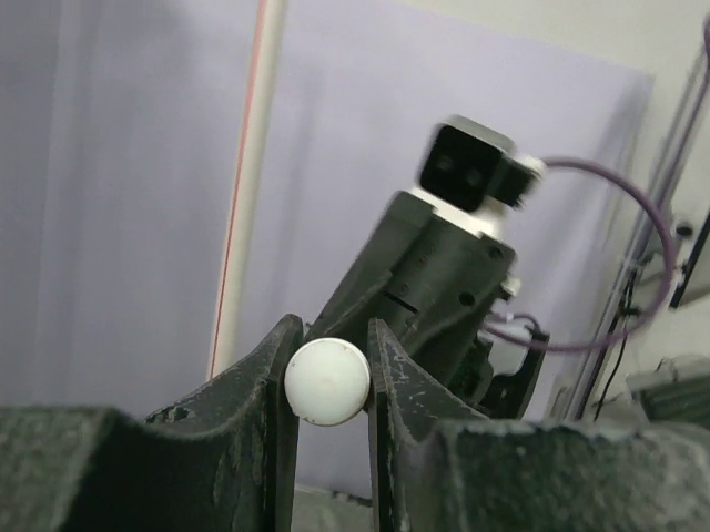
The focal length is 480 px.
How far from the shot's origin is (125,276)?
88.6 cm

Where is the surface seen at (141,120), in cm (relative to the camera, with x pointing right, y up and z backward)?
(-36.9, 25.2, -82.7)

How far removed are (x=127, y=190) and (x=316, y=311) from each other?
40.2cm

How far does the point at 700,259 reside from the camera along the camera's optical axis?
629 millimetres

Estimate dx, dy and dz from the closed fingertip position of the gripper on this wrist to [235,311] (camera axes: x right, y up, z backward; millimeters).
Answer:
(-113, -27, -325)

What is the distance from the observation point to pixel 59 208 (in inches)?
34.16

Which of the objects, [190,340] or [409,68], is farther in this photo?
[190,340]

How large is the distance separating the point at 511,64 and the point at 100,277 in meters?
0.834

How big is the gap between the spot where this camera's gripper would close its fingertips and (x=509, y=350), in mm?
447

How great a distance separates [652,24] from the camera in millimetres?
837

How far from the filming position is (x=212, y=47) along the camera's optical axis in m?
0.804

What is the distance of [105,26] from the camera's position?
798 millimetres

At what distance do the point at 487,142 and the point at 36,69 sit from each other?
81.7 centimetres

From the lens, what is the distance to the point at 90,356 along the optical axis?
927 millimetres

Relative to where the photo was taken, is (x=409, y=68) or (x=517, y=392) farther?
(x=409, y=68)

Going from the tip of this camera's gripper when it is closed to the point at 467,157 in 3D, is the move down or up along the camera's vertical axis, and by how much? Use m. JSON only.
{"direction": "up", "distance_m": 0.078}

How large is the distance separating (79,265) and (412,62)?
705 millimetres

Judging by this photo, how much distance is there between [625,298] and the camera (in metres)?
0.778

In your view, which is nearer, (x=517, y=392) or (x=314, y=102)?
(x=517, y=392)

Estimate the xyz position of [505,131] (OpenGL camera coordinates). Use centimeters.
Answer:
(26.3, 23.5, -83.5)

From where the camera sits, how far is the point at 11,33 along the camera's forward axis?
0.708 m

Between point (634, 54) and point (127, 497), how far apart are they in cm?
103.3

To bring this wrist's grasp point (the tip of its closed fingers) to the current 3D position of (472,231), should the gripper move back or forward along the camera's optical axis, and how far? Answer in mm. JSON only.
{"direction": "forward", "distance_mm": 123}

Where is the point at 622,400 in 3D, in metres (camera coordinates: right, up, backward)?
(0.485, -0.244, -0.855)

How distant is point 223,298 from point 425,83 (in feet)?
1.821

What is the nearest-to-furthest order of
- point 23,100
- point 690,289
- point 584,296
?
point 690,289 < point 23,100 < point 584,296

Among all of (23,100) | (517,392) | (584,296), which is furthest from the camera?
(584,296)
